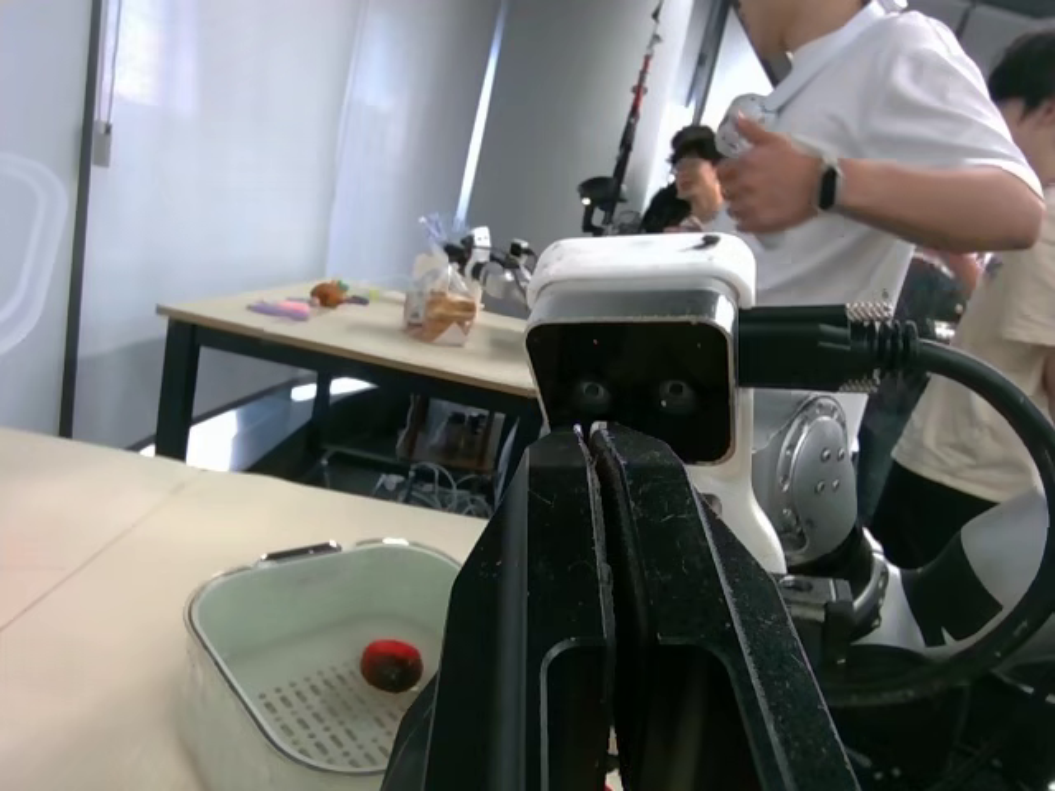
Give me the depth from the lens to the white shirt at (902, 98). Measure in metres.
0.816 m
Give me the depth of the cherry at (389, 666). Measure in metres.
0.357 m
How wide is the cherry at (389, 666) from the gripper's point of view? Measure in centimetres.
3.4 cm
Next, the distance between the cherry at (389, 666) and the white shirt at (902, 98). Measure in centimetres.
89.4 cm
